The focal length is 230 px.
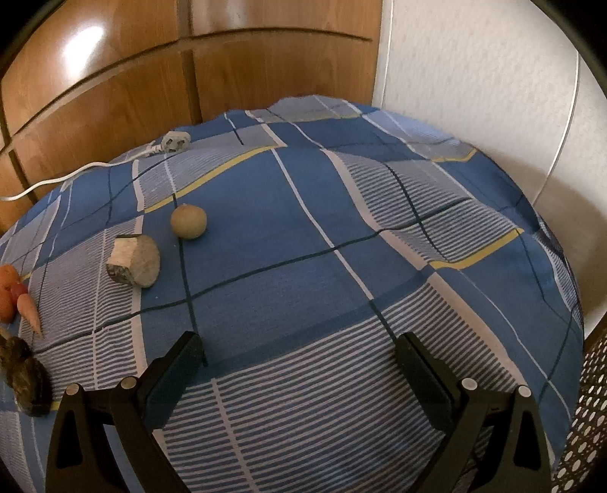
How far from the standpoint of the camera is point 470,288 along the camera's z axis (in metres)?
0.11

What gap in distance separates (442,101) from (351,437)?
493 mm

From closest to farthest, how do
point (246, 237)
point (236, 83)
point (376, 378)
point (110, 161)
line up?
point (376, 378) → point (246, 237) → point (110, 161) → point (236, 83)

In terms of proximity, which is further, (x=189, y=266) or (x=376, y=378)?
(x=189, y=266)

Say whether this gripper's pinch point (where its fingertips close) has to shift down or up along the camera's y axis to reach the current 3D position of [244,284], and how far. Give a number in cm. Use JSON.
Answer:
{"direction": "up", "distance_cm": 2.5}

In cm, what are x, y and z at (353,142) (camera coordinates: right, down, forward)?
(7.0, -15.5, 26.0)

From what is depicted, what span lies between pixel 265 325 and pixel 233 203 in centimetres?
10.4

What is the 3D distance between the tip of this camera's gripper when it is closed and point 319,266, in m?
0.04

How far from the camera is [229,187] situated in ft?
0.58

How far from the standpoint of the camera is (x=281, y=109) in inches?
13.52

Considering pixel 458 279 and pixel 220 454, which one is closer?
pixel 220 454

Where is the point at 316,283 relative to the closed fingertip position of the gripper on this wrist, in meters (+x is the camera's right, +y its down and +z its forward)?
(0.010, -0.026, 0.004)

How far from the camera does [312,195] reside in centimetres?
17.4

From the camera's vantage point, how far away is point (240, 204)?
0.570ft

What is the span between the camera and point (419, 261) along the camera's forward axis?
0.13 m

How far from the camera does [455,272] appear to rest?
12.4 centimetres

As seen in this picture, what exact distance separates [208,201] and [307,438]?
6.97 inches

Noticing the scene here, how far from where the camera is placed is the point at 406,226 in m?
0.16

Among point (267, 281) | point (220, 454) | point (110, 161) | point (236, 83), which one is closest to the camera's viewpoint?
point (220, 454)

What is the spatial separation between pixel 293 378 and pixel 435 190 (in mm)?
170

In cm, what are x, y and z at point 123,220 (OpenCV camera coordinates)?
(-16.4, -4.2, 17.1)

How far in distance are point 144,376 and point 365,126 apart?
0.38m

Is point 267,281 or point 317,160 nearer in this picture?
point 267,281

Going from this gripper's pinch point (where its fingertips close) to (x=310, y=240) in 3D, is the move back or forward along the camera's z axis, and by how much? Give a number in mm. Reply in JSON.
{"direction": "forward", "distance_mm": 25}

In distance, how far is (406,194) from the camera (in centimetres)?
16.2

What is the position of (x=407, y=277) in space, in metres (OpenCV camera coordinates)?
(0.066, 0.007, 0.129)

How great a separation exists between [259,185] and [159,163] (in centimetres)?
11.3
